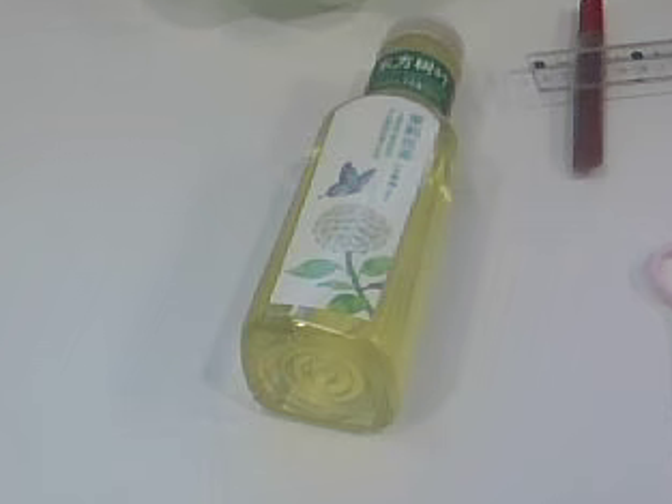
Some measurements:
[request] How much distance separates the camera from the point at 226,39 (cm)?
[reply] 56.9
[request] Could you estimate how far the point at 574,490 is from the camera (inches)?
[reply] 15.4
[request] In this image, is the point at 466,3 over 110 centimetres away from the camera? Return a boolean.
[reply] false
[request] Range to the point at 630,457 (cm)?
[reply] 40.1
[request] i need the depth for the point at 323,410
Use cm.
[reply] 40.2
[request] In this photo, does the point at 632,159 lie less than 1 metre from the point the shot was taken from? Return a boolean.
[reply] true
